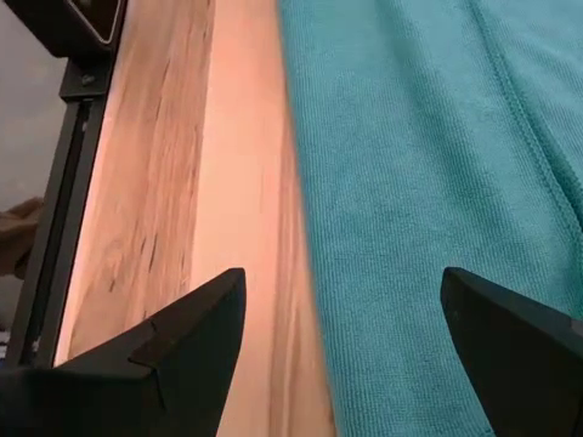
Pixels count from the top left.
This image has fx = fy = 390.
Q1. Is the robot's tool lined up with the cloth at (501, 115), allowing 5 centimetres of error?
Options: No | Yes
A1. No

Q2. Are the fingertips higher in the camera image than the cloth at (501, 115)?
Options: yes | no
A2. no

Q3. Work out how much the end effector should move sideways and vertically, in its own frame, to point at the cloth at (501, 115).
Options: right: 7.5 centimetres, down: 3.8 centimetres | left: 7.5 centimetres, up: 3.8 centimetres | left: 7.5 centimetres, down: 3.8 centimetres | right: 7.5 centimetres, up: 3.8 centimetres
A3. right: 7.5 centimetres, up: 3.8 centimetres

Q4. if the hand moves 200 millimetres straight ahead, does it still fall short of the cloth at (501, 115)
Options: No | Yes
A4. No

